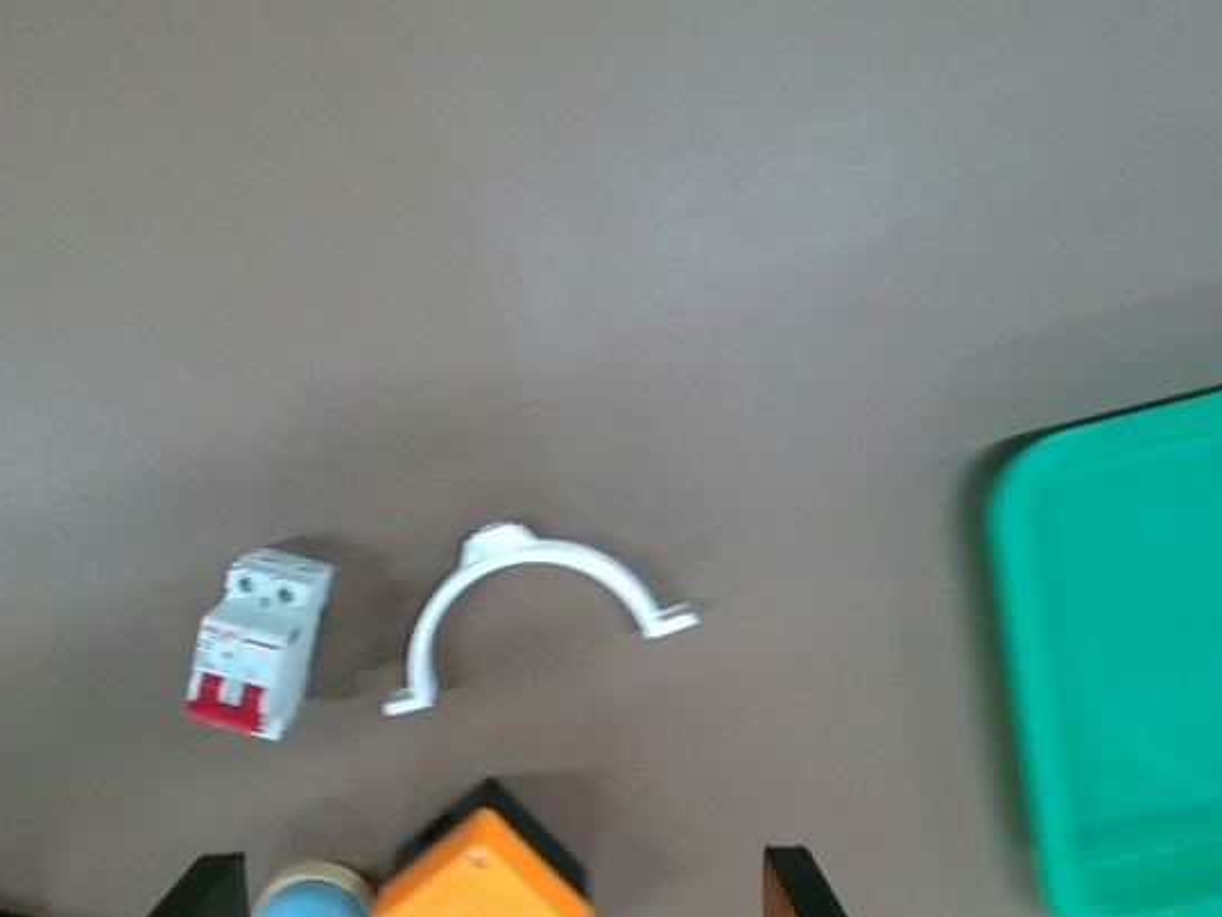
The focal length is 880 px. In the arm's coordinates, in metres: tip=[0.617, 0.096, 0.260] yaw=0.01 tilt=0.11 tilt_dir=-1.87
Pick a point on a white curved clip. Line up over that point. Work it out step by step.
White curved clip: at (505, 544)
Where the gripper would land: (553, 559)
Gap right in the picture ≈ -0.022 m
Gap up in the picture ≈ 0.007 m
Picture right, in the arm's axes = (cos(yaw), sin(yaw)) = (cos(0.01), sin(0.01)) = (1.000, 0.010)
Picture up, in the arm's axes = (-sin(yaw), cos(yaw)) = (-0.010, 1.000)
Move = gap right × picture right + gap up × picture up = -0.022 × (1.000, 0.010) + 0.007 × (-0.010, 1.000) = (-0.022, 0.007) m
Target = tip + move = (0.617, 0.096) + (-0.022, 0.007) = (0.595, 0.103) m
Distance to move = √((-0.022)² + 0.007²) = 0.023 m
Lined up before moving (within 0.02 m)? 0.023 ≥ 0.02, so no
